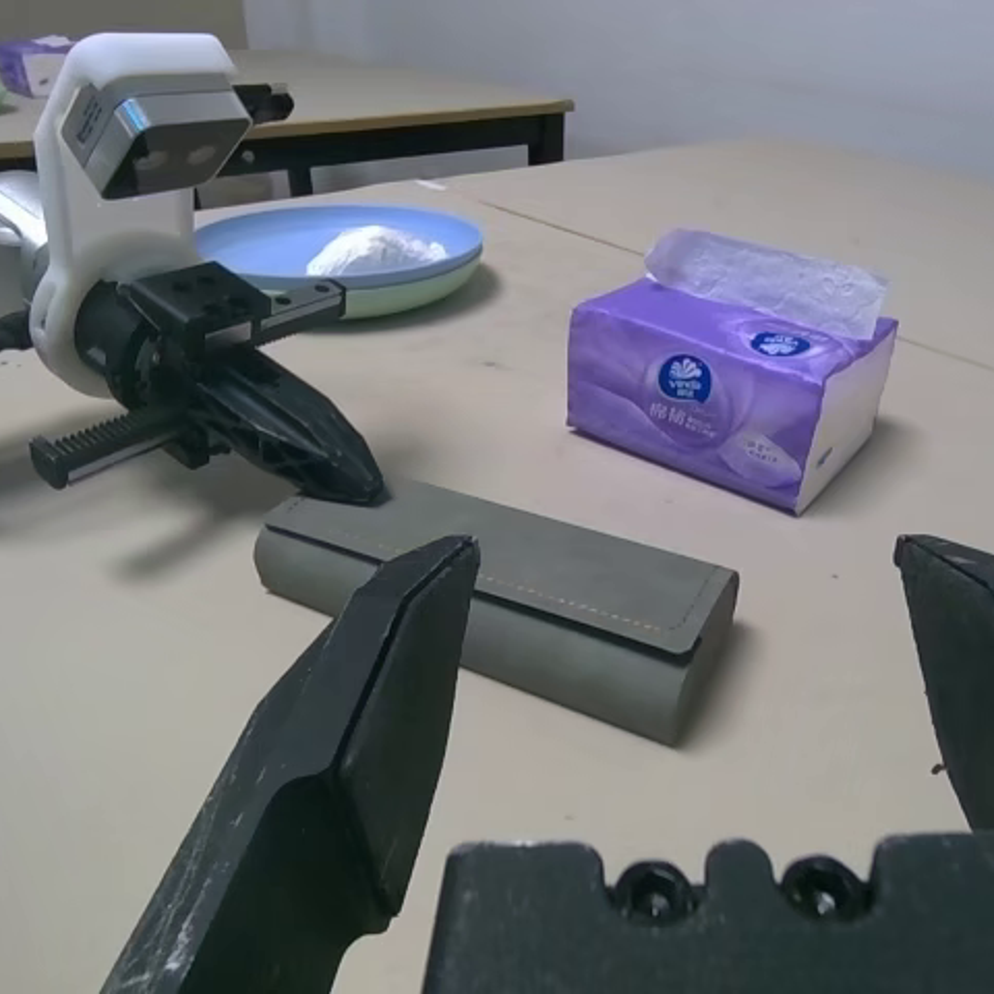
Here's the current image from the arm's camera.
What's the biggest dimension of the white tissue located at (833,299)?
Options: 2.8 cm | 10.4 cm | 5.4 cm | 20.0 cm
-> 10.4 cm
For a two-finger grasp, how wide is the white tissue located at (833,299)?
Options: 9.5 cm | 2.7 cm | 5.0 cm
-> 2.7 cm
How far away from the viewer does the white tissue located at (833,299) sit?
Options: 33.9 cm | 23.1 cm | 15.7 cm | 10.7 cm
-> 33.9 cm
